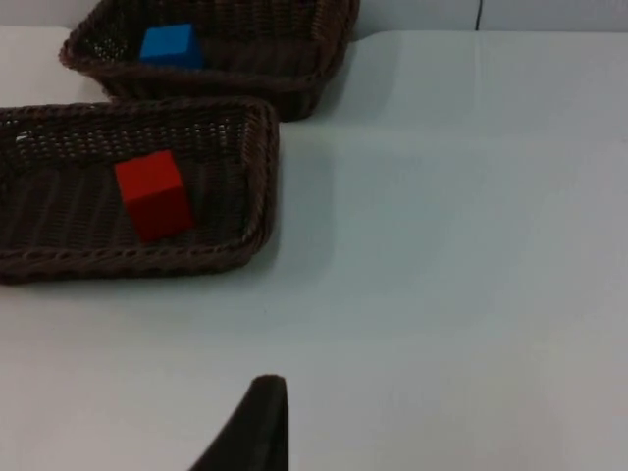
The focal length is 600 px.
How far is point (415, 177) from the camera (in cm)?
56.0
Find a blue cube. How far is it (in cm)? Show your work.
Location: (173, 44)
Edges: (142, 46), (198, 46)
Span in pixels = 198 - 142 = 56 px
Actual span ≈ 5.6 cm
Depth = focal length × actual span / span in pixels = 600 × 5.6 / 56 = 60.0 cm
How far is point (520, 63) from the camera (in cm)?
66.9
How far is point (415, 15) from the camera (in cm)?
71.4
